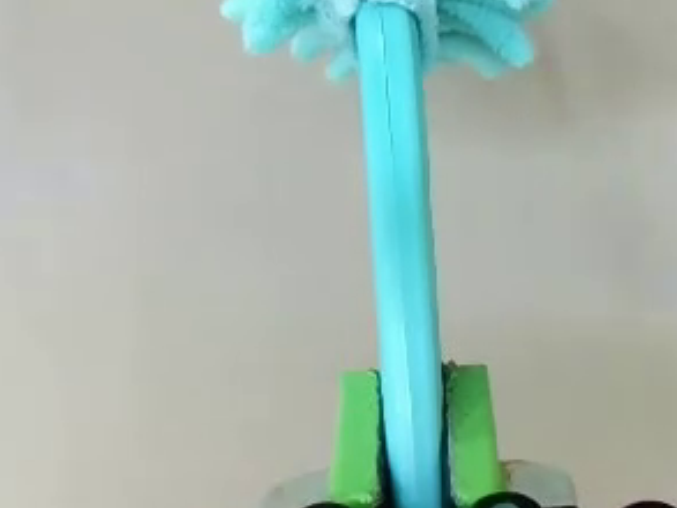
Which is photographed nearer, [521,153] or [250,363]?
[521,153]

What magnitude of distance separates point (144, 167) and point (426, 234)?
13.46 inches

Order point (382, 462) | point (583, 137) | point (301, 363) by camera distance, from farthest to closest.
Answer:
point (301, 363) → point (583, 137) → point (382, 462)

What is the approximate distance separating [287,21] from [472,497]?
0.086m

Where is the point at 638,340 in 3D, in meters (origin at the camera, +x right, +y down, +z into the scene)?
(0.131, 0.039, 0.350)

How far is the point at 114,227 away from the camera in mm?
457

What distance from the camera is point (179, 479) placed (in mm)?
442

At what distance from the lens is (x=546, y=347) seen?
1.203 ft

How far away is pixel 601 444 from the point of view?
35.7 centimetres

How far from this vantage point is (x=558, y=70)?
1.189 feet

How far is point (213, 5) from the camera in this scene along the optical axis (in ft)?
1.413

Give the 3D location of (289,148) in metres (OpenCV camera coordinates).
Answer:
(-0.024, -0.052, 0.414)

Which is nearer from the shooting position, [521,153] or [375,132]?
[375,132]

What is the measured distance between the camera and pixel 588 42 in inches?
14.03

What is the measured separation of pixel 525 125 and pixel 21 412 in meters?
0.341

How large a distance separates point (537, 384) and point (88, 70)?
301 mm

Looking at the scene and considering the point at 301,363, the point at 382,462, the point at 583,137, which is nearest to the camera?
the point at 382,462

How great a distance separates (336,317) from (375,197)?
0.276 m

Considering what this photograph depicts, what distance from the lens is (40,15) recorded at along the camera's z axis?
0.481 metres

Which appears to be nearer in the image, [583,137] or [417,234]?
[417,234]

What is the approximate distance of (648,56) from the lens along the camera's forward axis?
0.346 meters

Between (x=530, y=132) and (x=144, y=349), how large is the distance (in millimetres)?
235

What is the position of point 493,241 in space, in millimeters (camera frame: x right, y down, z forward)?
(70, -5, 376)
